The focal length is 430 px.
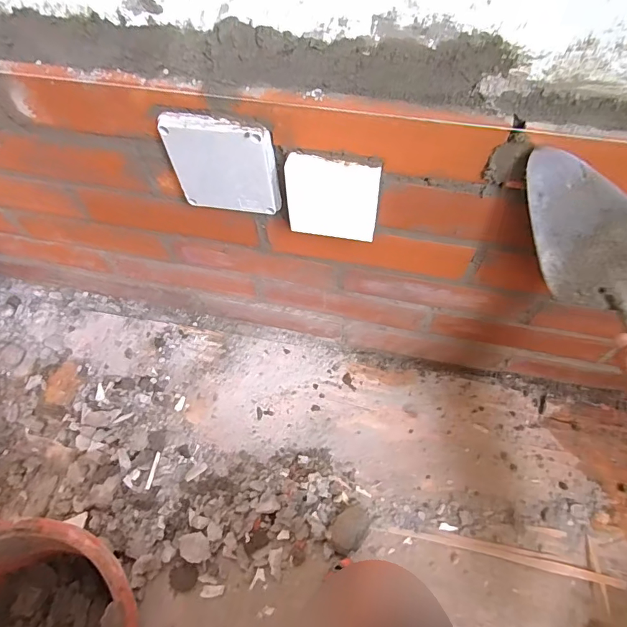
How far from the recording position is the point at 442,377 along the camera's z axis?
650 millimetres

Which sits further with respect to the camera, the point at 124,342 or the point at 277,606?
the point at 124,342

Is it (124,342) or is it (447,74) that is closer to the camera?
(447,74)

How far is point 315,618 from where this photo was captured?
50.9 cm

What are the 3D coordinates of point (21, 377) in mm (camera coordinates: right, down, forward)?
(-461, 102, 673)

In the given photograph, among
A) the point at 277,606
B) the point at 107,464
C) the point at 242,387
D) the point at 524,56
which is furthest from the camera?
the point at 242,387

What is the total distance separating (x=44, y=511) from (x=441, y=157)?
0.656 m

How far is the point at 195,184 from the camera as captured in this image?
437mm

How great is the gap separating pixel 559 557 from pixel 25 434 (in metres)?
0.744

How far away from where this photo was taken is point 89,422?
2.012 feet

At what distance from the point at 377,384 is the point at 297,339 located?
14.9cm

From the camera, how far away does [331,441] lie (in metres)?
0.611

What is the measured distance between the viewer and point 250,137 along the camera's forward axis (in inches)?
14.73

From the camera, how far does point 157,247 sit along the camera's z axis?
23.21 inches

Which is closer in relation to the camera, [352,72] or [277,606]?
[352,72]

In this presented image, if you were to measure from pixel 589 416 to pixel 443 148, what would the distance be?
1.579 ft

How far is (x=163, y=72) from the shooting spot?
0.367 m

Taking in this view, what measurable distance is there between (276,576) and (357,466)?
169mm

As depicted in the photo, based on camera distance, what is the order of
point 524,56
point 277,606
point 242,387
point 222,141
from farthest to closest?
point 242,387, point 277,606, point 222,141, point 524,56

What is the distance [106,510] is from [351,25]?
607 millimetres

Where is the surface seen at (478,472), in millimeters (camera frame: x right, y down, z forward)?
(225, 217, 581)

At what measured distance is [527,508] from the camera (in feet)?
1.814

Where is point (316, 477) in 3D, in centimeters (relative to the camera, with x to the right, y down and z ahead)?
(0.4, 21.4, 55.7)
